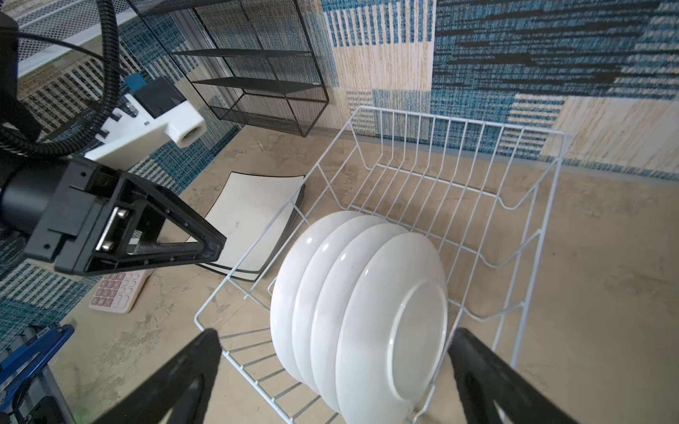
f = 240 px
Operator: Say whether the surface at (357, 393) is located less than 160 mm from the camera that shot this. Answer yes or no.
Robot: no
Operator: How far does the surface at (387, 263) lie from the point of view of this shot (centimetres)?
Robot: ~22 cm
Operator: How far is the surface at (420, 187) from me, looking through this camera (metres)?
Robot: ~0.48 m
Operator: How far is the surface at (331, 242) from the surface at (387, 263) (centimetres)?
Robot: ~6 cm
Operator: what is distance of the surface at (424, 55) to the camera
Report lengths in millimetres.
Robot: ~437 mm
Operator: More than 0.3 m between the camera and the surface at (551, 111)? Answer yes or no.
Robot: yes
